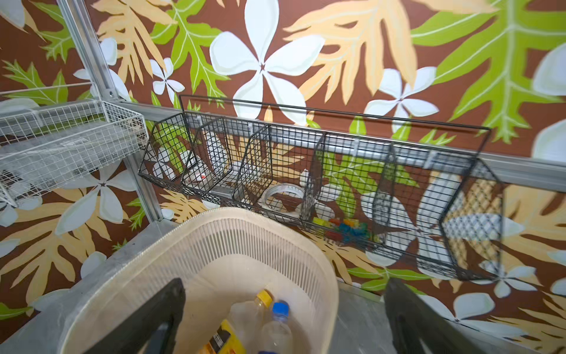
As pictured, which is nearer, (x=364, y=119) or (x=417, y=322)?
(x=417, y=322)

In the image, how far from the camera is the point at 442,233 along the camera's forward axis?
13.73 inches

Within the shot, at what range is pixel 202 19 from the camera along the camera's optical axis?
376 millimetres

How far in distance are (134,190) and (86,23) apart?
1.460 feet

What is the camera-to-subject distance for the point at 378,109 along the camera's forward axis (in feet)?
1.12

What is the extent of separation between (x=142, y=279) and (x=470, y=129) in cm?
52.0

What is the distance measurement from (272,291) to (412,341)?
34.5cm

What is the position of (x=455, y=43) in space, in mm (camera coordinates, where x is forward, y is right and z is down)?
(269, 236, -168)

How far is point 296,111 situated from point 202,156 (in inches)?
11.81

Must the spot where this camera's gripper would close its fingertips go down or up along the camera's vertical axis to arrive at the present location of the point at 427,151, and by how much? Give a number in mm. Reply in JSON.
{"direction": "up", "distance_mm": 87}

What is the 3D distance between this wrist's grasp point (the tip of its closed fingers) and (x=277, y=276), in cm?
29.1

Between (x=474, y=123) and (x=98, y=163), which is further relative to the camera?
(x=98, y=163)

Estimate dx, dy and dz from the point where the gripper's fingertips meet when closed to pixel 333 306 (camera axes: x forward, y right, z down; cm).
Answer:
(11.7, 5.4, 8.0)

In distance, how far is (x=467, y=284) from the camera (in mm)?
431

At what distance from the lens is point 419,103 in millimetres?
315

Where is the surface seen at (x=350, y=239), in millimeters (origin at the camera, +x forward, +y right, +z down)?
(314, 109, 93)

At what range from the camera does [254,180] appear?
52.2 cm

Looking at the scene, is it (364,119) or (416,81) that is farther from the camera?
(364,119)

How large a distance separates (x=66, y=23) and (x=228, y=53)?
41.2cm

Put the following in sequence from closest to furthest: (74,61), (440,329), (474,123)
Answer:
1. (440,329)
2. (474,123)
3. (74,61)

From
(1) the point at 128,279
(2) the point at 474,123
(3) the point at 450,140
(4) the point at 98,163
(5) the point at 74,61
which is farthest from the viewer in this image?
(5) the point at 74,61

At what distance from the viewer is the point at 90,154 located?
41.1 centimetres

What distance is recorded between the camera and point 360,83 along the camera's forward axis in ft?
1.09

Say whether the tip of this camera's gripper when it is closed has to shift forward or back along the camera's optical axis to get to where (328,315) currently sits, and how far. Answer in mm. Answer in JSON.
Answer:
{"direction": "forward", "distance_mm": 124}

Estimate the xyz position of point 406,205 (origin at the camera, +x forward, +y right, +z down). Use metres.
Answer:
(0.403, 0.253, 0.055)

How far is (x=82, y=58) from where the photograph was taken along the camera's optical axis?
0.49 metres

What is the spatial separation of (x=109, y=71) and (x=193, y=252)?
52.5 centimetres
